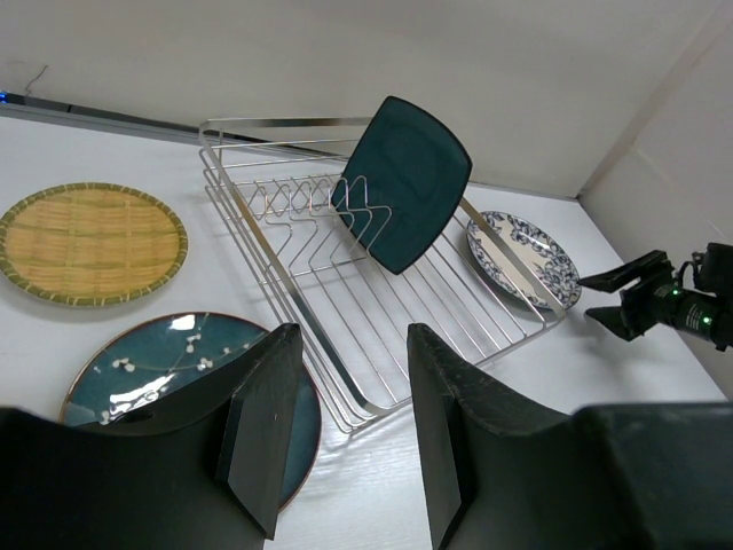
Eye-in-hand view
Work out how far the dish rack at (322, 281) is from the camera's viewpoint. In cm, please. Format: JSON
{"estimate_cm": 58.0}
What is the lateral distance, with direction, from the gripper tips to the dish rack in cm? Format: JSON Use signs: + is right.
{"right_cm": -5.4}
70 centimeters forward along the gripper axis — would that still leave it short of the square dark teal plate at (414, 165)? Format: JSON
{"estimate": false}
Where does the square dark teal plate sit laterally compared with the fingertips in cm? Format: JSON Use signs: + is right.
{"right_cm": 6.1}
